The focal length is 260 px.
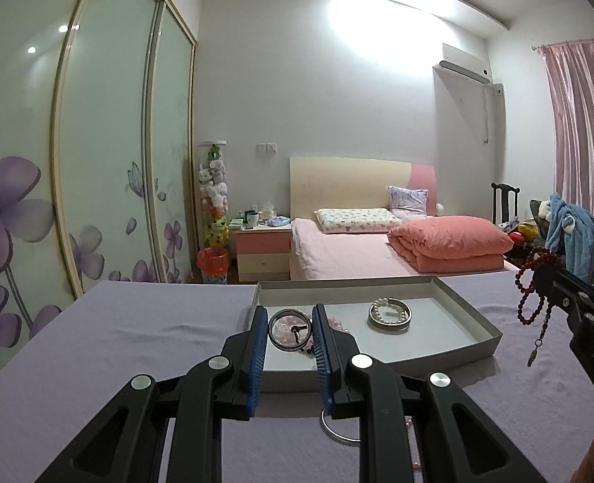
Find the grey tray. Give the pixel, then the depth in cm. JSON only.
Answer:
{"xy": [471, 311], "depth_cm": 31.2}

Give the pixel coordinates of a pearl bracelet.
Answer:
(389, 315)

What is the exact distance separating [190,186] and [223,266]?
0.78 m

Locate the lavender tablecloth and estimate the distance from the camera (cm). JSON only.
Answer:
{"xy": [123, 353], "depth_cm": 25.8}

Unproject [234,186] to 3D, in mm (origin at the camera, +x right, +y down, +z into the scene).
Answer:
(-549, -487, 2201)

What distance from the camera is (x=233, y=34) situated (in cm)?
180.2

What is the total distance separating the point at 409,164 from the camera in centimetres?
222.2

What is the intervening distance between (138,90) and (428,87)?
2575 millimetres

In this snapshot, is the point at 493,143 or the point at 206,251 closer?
the point at 206,251

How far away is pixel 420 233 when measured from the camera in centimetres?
127.3

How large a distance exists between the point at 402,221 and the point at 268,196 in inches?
45.52

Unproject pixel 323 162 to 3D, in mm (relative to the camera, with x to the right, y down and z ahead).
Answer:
(232, -687, 2164)

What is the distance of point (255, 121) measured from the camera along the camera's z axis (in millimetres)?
2070

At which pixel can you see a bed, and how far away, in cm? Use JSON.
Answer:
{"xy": [354, 252], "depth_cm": 151.2}

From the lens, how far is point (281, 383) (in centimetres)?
22.4

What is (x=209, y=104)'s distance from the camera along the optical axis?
6.504 ft

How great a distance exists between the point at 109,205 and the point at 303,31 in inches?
88.02

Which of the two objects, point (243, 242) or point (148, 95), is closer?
point (148, 95)

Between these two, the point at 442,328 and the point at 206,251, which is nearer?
the point at 442,328

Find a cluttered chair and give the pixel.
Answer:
(572,235)

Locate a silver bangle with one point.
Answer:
(335, 435)

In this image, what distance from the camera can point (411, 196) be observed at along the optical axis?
218.0 centimetres

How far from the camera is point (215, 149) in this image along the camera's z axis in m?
1.95
